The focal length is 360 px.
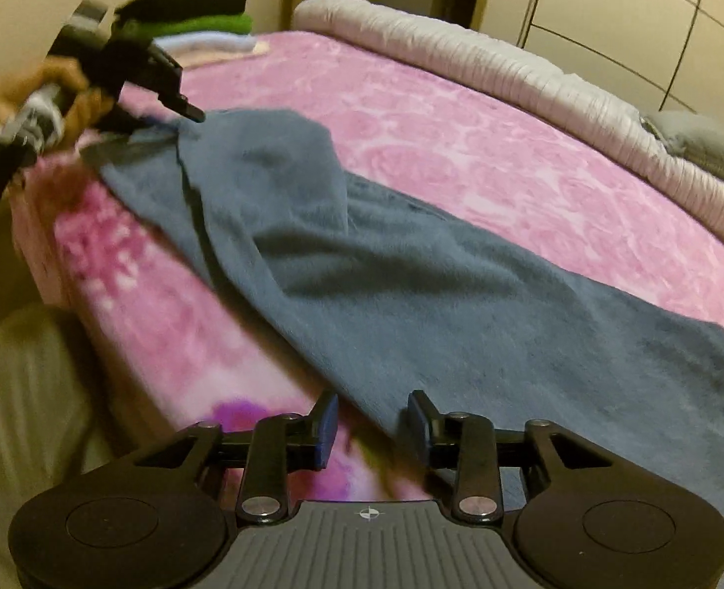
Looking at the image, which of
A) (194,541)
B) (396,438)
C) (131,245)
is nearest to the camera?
(194,541)

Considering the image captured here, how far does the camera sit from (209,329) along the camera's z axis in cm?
18.4

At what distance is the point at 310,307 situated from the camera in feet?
0.59

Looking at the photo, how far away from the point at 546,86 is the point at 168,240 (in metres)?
0.75

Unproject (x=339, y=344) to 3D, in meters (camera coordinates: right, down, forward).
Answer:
(-0.010, 0.022, 0.164)

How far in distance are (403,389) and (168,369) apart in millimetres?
117

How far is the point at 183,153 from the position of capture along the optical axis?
0.909 ft

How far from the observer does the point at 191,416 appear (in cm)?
15.3

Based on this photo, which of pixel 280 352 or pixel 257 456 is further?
pixel 280 352

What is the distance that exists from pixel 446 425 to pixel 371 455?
0.05 m

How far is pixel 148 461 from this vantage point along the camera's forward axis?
64 millimetres

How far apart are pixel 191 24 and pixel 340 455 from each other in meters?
0.73

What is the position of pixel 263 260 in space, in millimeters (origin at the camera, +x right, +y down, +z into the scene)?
(-54, -19, 196)

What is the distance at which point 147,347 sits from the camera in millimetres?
174

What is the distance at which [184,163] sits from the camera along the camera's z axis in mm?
266

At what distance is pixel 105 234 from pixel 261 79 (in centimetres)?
41.4

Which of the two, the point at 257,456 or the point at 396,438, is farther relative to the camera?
the point at 396,438

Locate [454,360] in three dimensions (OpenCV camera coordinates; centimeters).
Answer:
(4.3, 3.0, 16.5)

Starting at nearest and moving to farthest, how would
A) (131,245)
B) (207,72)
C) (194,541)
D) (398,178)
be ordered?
(194,541) < (131,245) < (398,178) < (207,72)

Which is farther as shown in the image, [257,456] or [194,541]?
[257,456]

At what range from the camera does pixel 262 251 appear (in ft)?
0.66

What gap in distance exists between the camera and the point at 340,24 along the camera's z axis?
31.91 inches

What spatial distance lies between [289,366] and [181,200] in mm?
166
